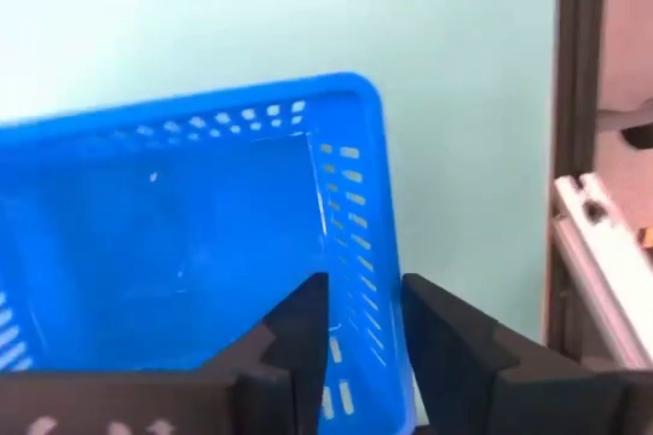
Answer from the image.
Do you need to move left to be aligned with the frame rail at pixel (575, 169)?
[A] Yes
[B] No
B
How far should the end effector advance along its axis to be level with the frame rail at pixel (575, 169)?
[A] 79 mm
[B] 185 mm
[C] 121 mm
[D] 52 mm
A
